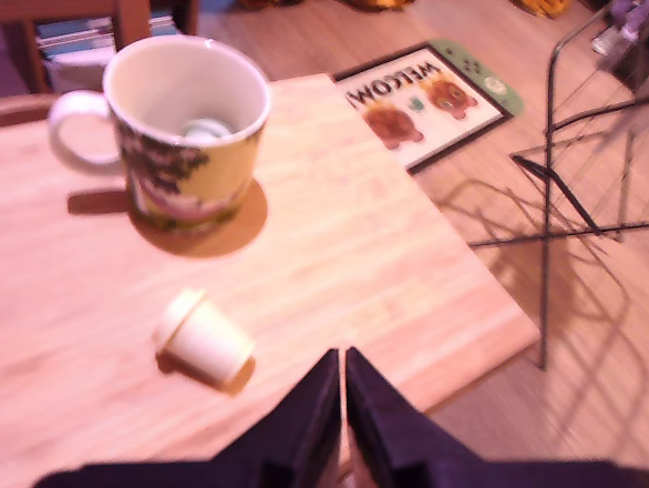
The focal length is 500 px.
Which is the closer of the two, the surface at (410, 102) or the coffee capsule seen at (203, 338)?

the coffee capsule seen at (203, 338)

How long would a straight line from the welcome mat seen at (423, 98) to the coffee capsule seen at (203, 338) be?

1.63 metres

what depth is the table seen at (405, 270) at

0.33 metres

